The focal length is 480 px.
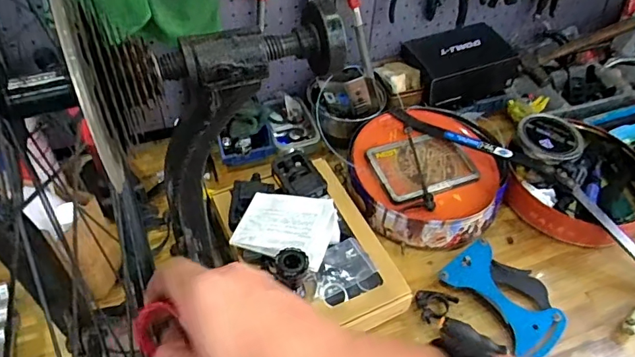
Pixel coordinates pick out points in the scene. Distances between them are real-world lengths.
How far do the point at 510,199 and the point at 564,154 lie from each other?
13.5 cm

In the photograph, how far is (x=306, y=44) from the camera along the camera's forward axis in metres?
0.366

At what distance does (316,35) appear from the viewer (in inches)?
14.46

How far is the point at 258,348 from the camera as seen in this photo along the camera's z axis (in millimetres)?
240

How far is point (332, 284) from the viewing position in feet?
2.442

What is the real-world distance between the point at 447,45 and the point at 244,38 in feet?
2.496

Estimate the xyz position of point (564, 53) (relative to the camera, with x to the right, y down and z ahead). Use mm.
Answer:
(588, -297, 1125)

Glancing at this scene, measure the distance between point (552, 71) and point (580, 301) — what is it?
22.17 inches

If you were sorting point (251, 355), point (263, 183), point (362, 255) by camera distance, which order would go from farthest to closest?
point (263, 183) → point (362, 255) → point (251, 355)

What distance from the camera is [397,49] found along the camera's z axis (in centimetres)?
105.3

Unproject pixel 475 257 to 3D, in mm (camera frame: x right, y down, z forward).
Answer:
(268, 134, 814)

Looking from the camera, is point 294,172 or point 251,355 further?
point 294,172

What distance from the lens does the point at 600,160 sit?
99.6cm

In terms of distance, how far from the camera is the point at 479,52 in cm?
104.0

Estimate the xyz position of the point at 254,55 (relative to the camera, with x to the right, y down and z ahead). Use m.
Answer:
(-0.046, -0.088, 0.344)

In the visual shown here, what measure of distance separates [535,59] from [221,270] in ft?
3.393

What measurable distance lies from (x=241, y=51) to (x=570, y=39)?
1.084m

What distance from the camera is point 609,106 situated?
1.054 meters

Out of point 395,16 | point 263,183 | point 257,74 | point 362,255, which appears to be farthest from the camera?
point 395,16

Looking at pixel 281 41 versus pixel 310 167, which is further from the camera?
pixel 310 167

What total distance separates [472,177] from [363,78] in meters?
0.277

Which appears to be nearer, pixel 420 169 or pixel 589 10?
pixel 420 169

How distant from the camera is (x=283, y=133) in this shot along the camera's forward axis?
1.020 meters
